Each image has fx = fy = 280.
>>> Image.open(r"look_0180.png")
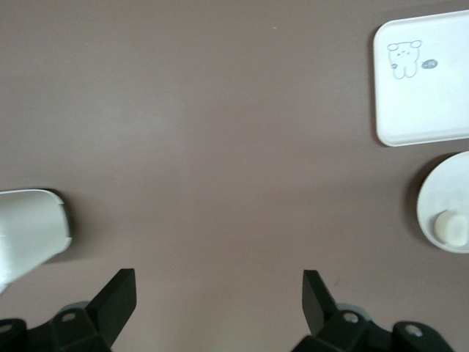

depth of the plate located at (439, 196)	55.0 cm
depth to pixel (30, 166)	55.9 cm
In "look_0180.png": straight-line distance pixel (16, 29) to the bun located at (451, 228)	88.0 cm
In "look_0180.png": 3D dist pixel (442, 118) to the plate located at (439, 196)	15.0 cm
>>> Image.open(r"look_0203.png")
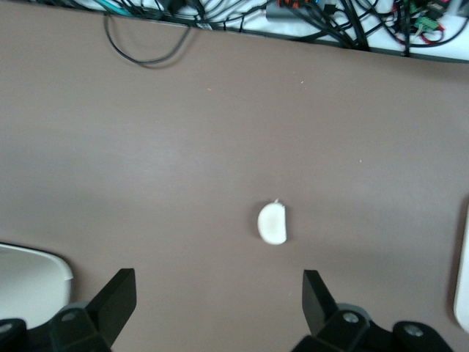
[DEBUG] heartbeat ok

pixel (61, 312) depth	10.6 cm
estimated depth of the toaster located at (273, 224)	45.0 cm
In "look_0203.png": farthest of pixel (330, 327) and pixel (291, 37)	Pixel (291, 37)
